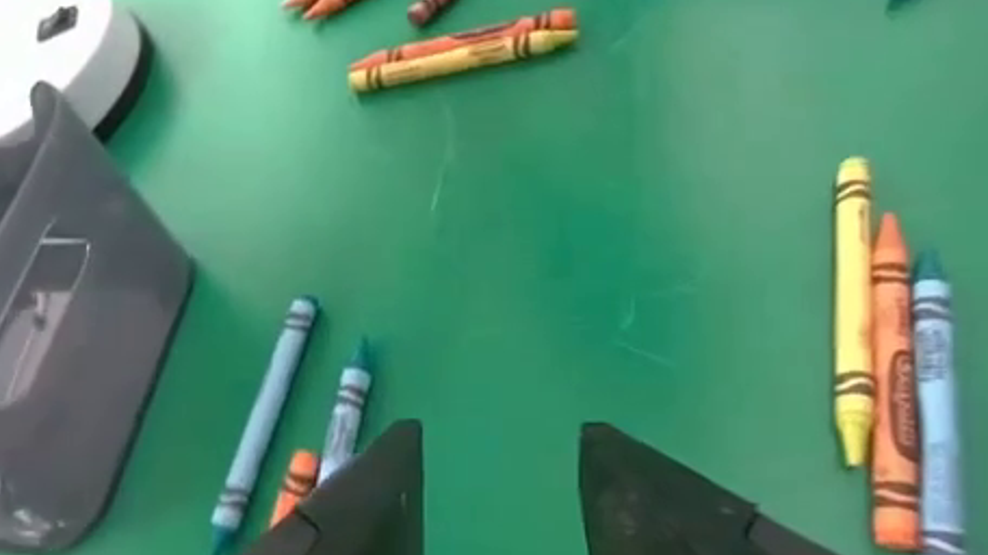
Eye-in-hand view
Query: If you rotated the image a half turn, which side of the blue crayon at <300, 319> would the orange crayon at <898, 428> be on, right or left?
Result: Left
Query: Viewed upside down, would the orange crayon at <898, 428> look lower in the photo than the blue crayon at <300, 319>?
Result: No
Query: Suppose the image were accidentally flipped horizontally. Would the orange crayon at <898, 428> then show up to the left or right of the blue crayon at <300, 319>?
Result: Left
Query: Turn the image a quarter turn counterclockwise. Which of the blue crayon at <300, 319> or the orange crayon at <898, 428> would then be further right?
Result: The orange crayon
